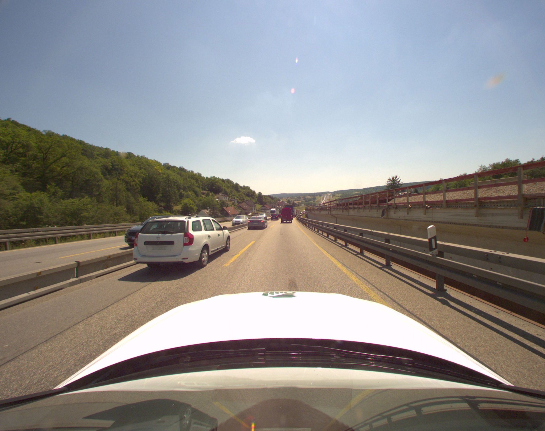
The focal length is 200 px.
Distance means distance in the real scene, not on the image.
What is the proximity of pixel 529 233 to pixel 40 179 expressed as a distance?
81010 mm

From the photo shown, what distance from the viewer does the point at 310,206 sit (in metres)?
69.6

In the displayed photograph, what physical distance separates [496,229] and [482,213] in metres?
0.85

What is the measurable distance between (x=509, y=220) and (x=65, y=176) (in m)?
79.7

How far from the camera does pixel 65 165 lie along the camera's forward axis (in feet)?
179

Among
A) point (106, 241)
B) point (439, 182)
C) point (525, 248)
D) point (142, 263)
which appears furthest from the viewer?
point (106, 241)

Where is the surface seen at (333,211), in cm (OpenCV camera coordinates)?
(988, -52, 3511)

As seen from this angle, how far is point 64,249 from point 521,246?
20.5 meters

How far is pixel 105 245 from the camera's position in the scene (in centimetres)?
1070

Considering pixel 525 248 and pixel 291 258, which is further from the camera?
pixel 525 248

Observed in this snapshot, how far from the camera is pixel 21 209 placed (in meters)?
38.1

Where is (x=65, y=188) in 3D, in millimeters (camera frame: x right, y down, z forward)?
(-60125, -7164, 58168)

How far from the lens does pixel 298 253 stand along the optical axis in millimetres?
8033

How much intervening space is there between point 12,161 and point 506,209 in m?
81.5

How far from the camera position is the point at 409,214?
14.5m

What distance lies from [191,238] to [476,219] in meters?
12.4

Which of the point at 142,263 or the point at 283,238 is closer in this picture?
the point at 142,263

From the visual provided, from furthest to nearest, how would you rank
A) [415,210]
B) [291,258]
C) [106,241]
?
1. [415,210]
2. [106,241]
3. [291,258]

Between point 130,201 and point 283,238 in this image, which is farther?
point 130,201

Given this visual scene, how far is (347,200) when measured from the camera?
26.5 m

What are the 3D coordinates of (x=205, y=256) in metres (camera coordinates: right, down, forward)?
(-2.16, 1.27, 6.20)

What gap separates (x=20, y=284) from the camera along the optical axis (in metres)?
3.72

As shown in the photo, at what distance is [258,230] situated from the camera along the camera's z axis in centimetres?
2046
